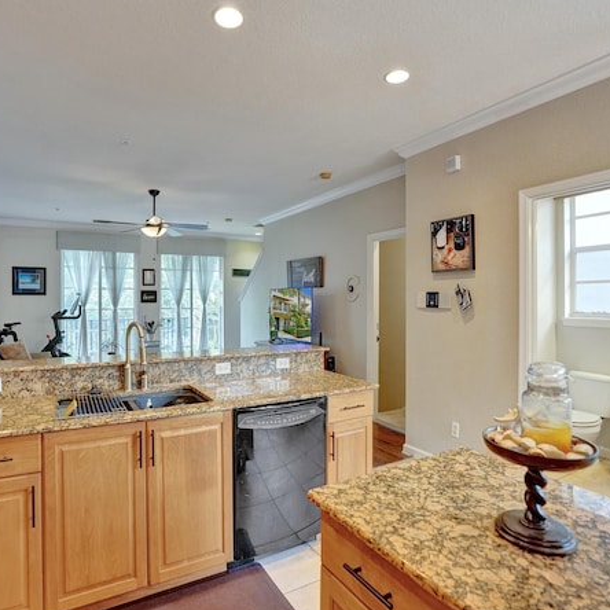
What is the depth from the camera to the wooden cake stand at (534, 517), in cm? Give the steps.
Edge pixels: (574, 437), (574, 552)
Physical size parallel to the image plane ≈ 25.9 cm
Apparent size = 552 − 437 = 115 px
Focal length ≈ 410 px
Depth = focal length × physical size ÷ apparent size = 410 × 25.9 ÷ 115 = 92.3 cm
